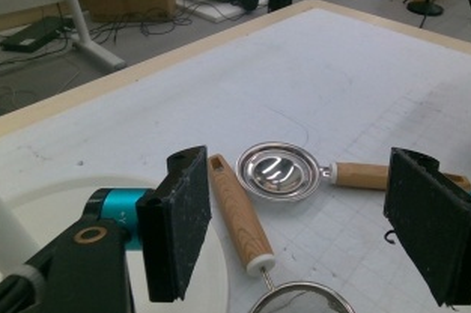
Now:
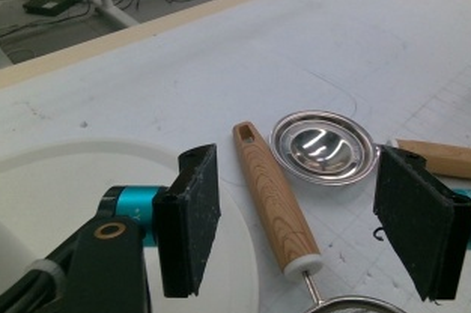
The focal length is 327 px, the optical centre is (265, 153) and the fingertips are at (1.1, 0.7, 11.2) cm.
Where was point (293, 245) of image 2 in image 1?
[252, 248]
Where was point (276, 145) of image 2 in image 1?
[240, 172]
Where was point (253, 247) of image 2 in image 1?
[224, 256]
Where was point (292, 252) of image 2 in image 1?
[251, 253]
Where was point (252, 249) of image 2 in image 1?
[223, 258]
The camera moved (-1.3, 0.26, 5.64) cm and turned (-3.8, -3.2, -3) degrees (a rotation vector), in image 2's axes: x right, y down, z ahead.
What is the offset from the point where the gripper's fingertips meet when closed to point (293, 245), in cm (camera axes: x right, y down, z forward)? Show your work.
Match in image 1: (252, 248)
Lens distortion: small
With the camera's turn undone = (252, 248) rotated by (3.8, 3.2, 3) degrees = (266, 224)
Parallax in x = 266 - 293 = -27 px
Pixels from centre = 266 - 265 = 1 px
Depth = (focal length · move right - pixels from centre · move ahead) / parallax = (327 · (-1.3) - 1 · 5.64) / (-27) = (-425.1 - 5.64) / (-27) = -430.74 / (-27) = 16.0 cm
Right of the camera = (x - centre x) · depth / focal length = (293 - 265) · 16.0 / 327 = 1.4 cm
Down from the camera = (y - centre y) · depth / focal length = (245 - 153) · 16.0 / 327 = 4.5 cm
Offset = (right, down, depth) - fingertips = (1.4, 4.5, 16.0) - (1.1, 0.7, 11.2) = (0.3, 3.8, 4.8) cm
Between the fingers? no
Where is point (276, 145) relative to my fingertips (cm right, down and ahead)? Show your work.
Match in image 1: (240, 172)
Lens distortion: small
With the camera's turn undone = (240, 172) rotated by (3.8, 3.2, 3) degrees = (258, 149)
Parallax in x = 258 - 276 = -18 px
Pixels from centre = 258 - 265 = -7 px
Depth = (focal length · move right - pixels from centre · move ahead) / parallax = (327 · (-1.3) - (-7) · 5.64) / (-18) = (-425.1 - (-39.48)) / (-18) = -385.62 / (-18) = 21.4 cm
Right of the camera = (x - centre x) · depth / focal length = (276 - 265) · 21.4 / 327 = 0.7 cm
Down from the camera = (y - centre y) · depth / focal length = (145 - 153) · 21.4 / 327 = -0.5 cm
Offset = (right, down, depth) - fingertips = (0.7, -0.5, 21.4) - (1.1, 0.7, 11.2) = (-0.4, -1.2, 10.2) cm
Between the fingers? no
